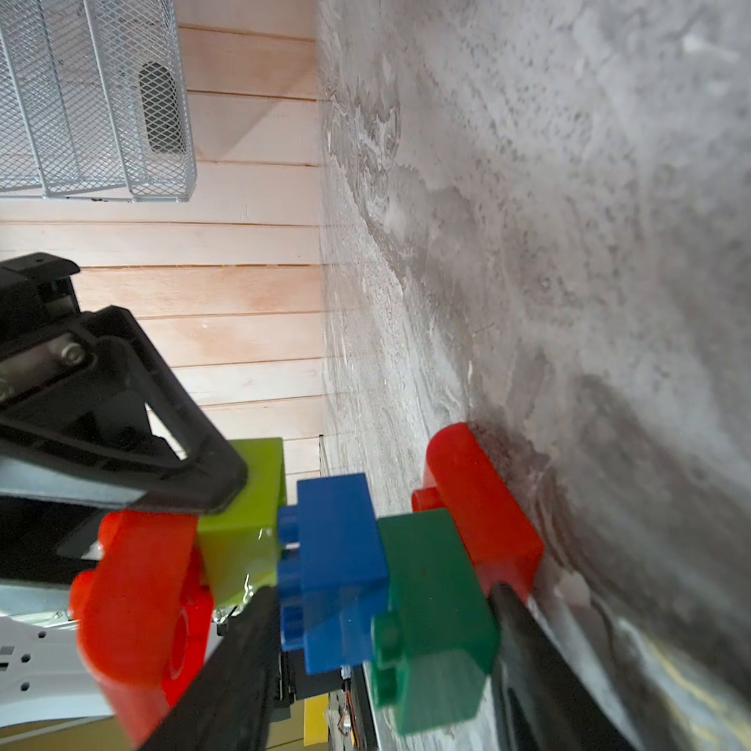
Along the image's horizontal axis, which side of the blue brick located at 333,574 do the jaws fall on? right
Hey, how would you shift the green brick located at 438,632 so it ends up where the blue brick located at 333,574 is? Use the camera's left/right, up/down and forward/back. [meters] left by 0.021 meters, up by 0.008 meters, forward by 0.005 meters
